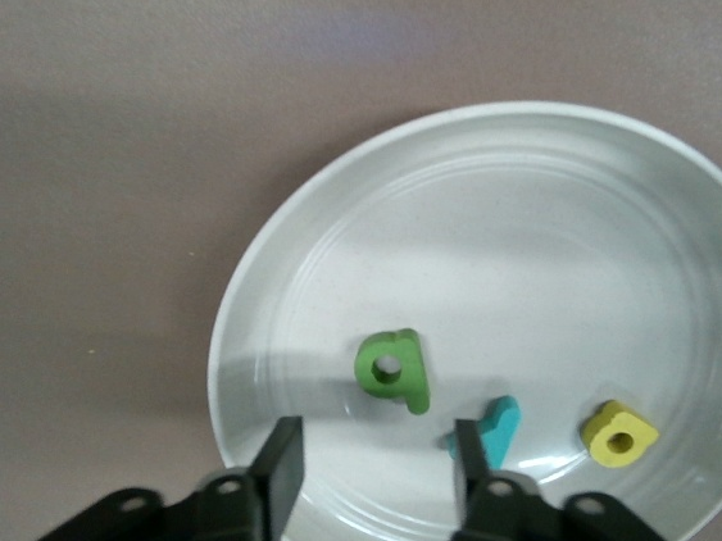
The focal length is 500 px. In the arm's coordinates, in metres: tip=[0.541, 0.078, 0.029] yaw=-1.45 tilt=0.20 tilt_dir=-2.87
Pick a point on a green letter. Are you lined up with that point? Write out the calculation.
Green letter: pixel (394, 369)
Going straight down, the gripper lands at: (382, 398)
Error right in the image ≈ 0.005 m
Error up in the image ≈ 0.013 m
Image right, in the arm's axes = (cos(yaw), sin(yaw)) = (cos(-1.45), sin(-1.45)) = (0.121, -0.993)
Image up, in the arm's axes = (-sin(yaw), cos(yaw)) = (0.993, 0.121)
Move = error right * image right + error up * image up = 0.005 * (0.121, -0.993) + 0.013 * (0.993, 0.121) = (0.014, -0.003) m
New position = tip + move = (0.541, 0.078) + (0.014, -0.003) = (0.555, 0.075) m
Distance to move = sqrt(0.014^2 + (-0.003)^2) = 0.014 m
Lined up (within 0.02 m)? 0.014 < 0.02, so yes
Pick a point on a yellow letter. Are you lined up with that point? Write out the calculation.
Yellow letter: pixel (618, 432)
Going straight down, the gripper lands at: (382, 398)
Error right in the image ≈ 0.096 m
Error up in the image ≈ -0.022 m
Image right, in the arm's axes = (cos(yaw), sin(yaw)) = (cos(-1.45), sin(-1.45)) = (0.121, -0.993)
Image up, in the arm's axes = (-sin(yaw), cos(yaw)) = (0.993, 0.121)
Move = error right * image right + error up * image up = 0.096 * (0.121, -0.993) + (-0.022) * (0.993, 0.121) = (-0.010, -0.098) m
New position = tip + move = (0.541, 0.078) + (-0.010, -0.098) = (0.531, -0.020) m
Distance to move = sqrt((-0.010)^2 + (-0.098)^2) = 0.099 m
Lined up (within 0.02 m)? 0.099 >= 0.02, so no
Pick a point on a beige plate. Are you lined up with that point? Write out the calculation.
Beige plate: pixel (513, 213)
Going straight down, the gripper lands at: (382, 398)
Error right in the image ≈ 0.047 m
Error up in the image ≈ 0.071 m
Image right, in the arm's axes = (cos(yaw), sin(yaw)) = (cos(-1.45), sin(-1.45)) = (0.121, -0.993)
Image up, in the arm's axes = (-sin(yaw), cos(yaw)) = (0.993, 0.121)
Move = error right * image right + error up * image up = 0.047 * (0.121, -0.993) + 0.071 * (0.993, 0.121) = (0.076, -0.038) m
New position = tip + move = (0.541, 0.078) + (0.076, -0.038) = (0.617, 0.040) m
Distance to move = sqrt(0.076^2 + (-0.038)^2) = 0.085 m
Lined up (within 0.02 m)? 0.085 >= 0.02, so no
